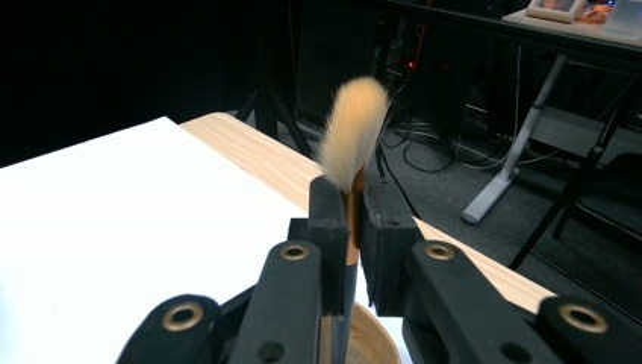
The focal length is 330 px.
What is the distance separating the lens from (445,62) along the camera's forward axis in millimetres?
1644

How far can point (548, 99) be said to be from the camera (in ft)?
4.03

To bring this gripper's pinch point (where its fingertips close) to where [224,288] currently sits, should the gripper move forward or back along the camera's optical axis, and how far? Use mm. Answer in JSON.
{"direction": "forward", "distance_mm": 176}

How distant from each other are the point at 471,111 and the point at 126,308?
201.9 cm

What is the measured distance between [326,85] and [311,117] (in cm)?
21.4

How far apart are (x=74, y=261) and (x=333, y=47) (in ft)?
4.48

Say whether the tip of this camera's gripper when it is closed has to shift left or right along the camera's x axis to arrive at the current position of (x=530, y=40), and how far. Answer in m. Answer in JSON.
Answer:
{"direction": "right", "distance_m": 0.467}

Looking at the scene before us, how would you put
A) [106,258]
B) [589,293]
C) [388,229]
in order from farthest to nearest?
[589,293] > [106,258] > [388,229]

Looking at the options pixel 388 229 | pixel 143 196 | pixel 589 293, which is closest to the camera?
pixel 388 229

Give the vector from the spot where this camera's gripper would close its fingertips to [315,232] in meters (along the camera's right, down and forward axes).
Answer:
(-0.010, 0.006, -0.034)

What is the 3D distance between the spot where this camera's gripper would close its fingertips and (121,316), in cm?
24.9

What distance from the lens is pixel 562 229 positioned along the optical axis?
1.21 meters

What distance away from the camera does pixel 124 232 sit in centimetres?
33.3

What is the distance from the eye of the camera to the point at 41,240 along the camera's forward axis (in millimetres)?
319

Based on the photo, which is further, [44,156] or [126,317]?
[44,156]

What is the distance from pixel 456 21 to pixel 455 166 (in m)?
0.92

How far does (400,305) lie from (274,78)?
58.50 inches

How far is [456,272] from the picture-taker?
6.4 centimetres

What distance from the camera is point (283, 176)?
0.45 metres

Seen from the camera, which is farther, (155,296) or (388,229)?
(155,296)

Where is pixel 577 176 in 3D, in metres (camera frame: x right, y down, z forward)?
(0.649, -0.012, 0.824)

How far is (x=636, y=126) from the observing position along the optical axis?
1.11 meters

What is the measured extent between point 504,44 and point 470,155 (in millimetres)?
532

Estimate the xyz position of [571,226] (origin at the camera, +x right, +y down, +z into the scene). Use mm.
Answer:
(1002, 181, 1303)

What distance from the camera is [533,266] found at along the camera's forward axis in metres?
1.14

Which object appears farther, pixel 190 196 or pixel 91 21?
pixel 91 21

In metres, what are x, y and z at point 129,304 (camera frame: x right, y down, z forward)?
(-0.159, 0.102, 0.272)
